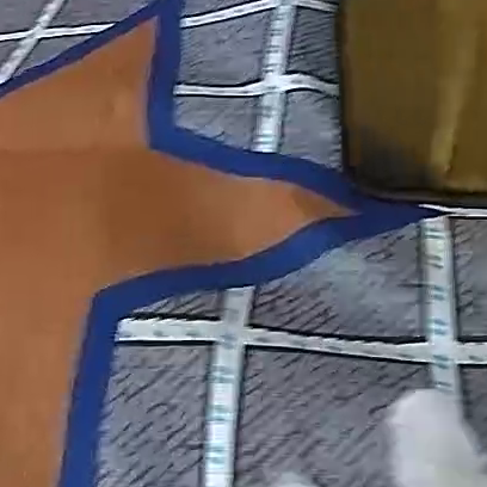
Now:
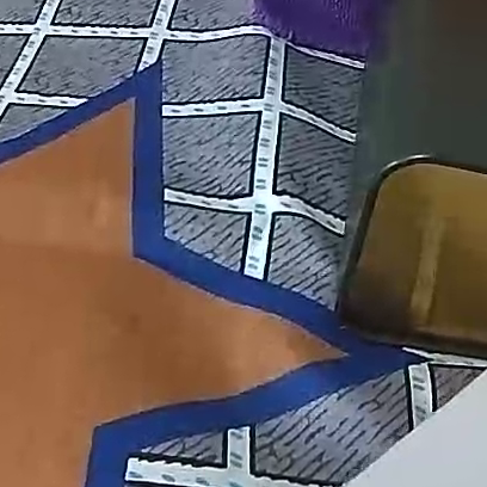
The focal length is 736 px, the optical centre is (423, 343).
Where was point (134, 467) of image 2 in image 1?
[126, 326]
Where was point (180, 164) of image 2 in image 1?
[197, 63]
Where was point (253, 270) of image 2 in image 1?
[263, 145]
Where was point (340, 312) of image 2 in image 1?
[348, 170]
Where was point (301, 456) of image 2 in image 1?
[304, 311]
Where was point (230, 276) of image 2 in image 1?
[240, 153]
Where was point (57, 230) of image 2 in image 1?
[76, 133]
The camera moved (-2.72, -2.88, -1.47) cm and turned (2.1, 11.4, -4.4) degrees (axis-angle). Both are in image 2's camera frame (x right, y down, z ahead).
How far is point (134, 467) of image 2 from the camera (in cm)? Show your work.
In image 1: (126, 326)
Lens distortion: too large to triangulate
Depth by eye ~ 14.4 cm
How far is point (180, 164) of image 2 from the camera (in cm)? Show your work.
In image 1: (197, 63)
Lens distortion: too large to triangulate
Depth by eye ~ 19.2 cm
